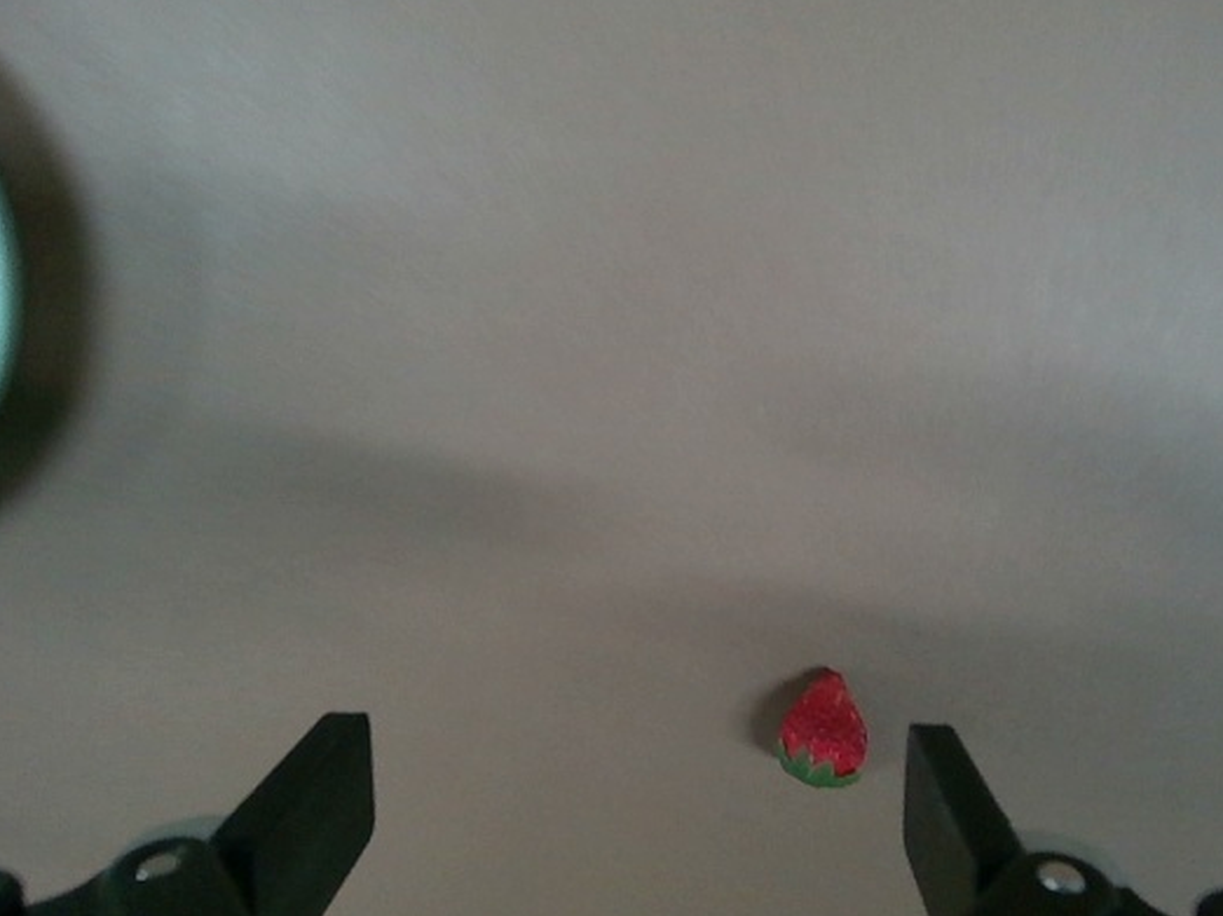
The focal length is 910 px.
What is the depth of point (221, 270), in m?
0.29
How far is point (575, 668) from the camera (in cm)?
31.4
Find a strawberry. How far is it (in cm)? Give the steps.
Location: (821, 741)
Edge pixels: (822, 673), (822, 785)
Apparent span = 785 - 673 = 112 px
Real span: about 3.6 cm
Distance from the camera = focal length * real span / apparent span = 910 * 3.6 / 112 = 29.2 cm
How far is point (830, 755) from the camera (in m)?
0.29
